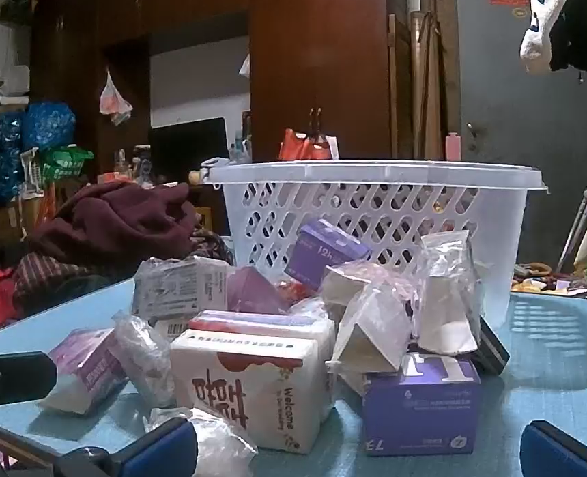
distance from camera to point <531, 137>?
249 centimeters.
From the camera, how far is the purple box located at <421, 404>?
21 centimeters.
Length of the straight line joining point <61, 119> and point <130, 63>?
65 centimeters.
